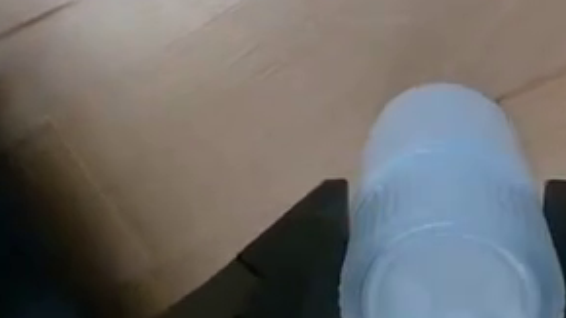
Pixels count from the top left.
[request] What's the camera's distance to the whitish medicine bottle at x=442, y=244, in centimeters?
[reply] I'd say 8.3 cm.
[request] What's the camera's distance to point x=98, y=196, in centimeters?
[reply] I'd say 18.1 cm.
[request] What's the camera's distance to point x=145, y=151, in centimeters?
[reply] I'd say 17.0 cm.
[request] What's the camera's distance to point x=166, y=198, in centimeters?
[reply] I'd say 17.4 cm.
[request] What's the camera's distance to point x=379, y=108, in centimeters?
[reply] I'd say 14.4 cm.
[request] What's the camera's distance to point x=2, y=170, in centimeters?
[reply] I'd say 18.8 cm.
